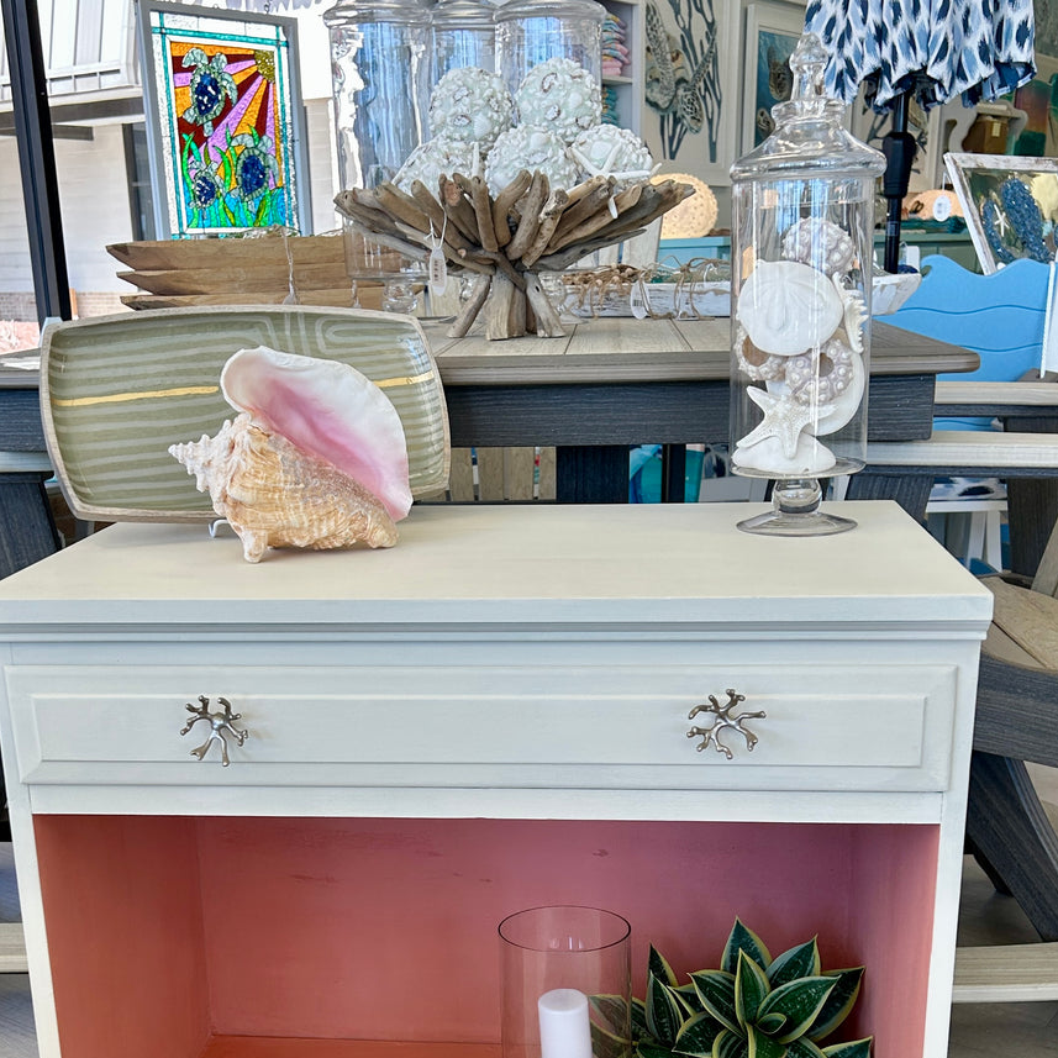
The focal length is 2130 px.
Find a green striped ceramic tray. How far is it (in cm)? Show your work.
Location: (185, 400)
Opposite edges: (43, 417), (433, 364)
Size in the image = √((433 - 43)² + (417 - 364)²) = 394 px
Real size ≈ 36.3 cm
Distance = focal length · real size / size in the image = 2130 · 36.3 / 394 = 196.2 cm
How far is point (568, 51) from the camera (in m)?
2.349
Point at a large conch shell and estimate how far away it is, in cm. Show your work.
Location: (303, 457)
Opposite edges: (222, 391), (406, 510)
Size in the image = √((406 - 222)² + (510 - 391)²) = 219 px
Real size ≈ 19.3 cm
Distance = focal length · real size / size in the image = 2130 · 19.3 / 219 = 187.7 cm
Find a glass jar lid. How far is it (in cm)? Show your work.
Location: (809, 127)
Opposite edges: (806, 173), (814, 32)
Size in the image = √((814 - 806)² + (173 - 32)²) = 141 px
Real size ≈ 12.7 cm
Distance = focal length · real size / size in the image = 2130 · 12.7 / 141 = 191.9 cm
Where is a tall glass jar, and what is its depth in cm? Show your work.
Location: (801, 303)
Opposite edges: (796, 533), (810, 36)
Size in the image = √((810 - 796)² + (533 - 36)²) = 497 px
Real size ≈ 44.9 cm
Distance = focal length · real size / size in the image = 2130 · 44.9 / 497 = 192.4 cm
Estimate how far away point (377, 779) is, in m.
1.772
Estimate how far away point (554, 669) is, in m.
1.732
